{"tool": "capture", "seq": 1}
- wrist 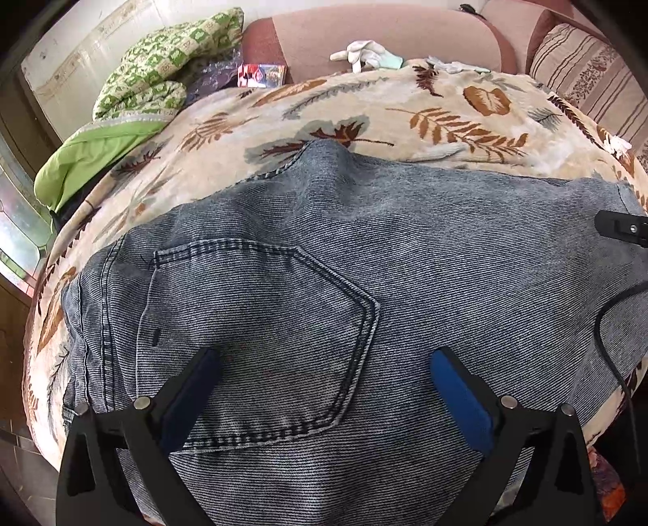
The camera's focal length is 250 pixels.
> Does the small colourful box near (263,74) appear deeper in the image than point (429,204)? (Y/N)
Y
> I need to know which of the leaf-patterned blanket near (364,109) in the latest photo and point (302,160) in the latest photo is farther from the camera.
leaf-patterned blanket near (364,109) in the latest photo
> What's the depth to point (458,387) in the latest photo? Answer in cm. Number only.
7.6
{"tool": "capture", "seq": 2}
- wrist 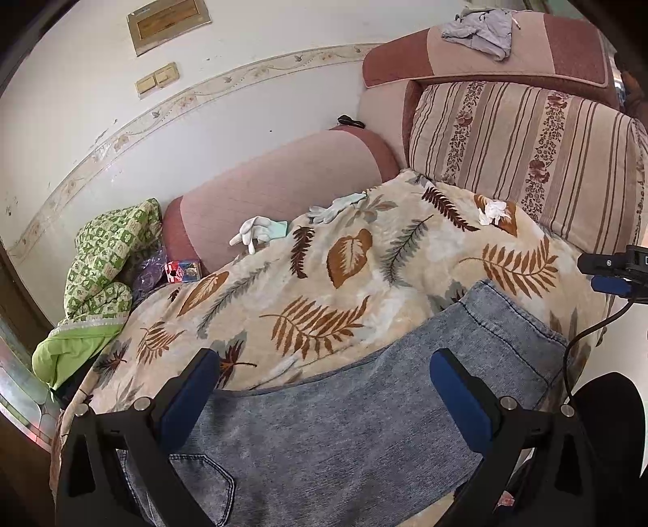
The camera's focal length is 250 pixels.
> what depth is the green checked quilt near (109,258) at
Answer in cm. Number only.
51.4
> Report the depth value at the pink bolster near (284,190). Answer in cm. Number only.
68.8
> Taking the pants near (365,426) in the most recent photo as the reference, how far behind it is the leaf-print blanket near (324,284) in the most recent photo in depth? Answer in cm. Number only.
23.2
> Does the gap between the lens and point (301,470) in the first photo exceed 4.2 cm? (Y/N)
Y
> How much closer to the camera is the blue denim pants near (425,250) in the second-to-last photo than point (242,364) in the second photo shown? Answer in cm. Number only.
22.8
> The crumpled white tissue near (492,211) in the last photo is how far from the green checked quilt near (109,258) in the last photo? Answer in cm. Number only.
95.9
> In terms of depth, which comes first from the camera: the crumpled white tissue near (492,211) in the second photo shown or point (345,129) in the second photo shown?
crumpled white tissue near (492,211) in the second photo shown
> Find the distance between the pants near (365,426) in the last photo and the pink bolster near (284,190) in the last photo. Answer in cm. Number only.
64.1
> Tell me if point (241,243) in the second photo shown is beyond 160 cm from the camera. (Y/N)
N
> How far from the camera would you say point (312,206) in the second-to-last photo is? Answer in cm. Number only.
14.2
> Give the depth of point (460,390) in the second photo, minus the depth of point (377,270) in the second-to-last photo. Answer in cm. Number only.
-4.8
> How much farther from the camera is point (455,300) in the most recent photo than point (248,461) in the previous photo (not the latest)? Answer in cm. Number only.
24.4
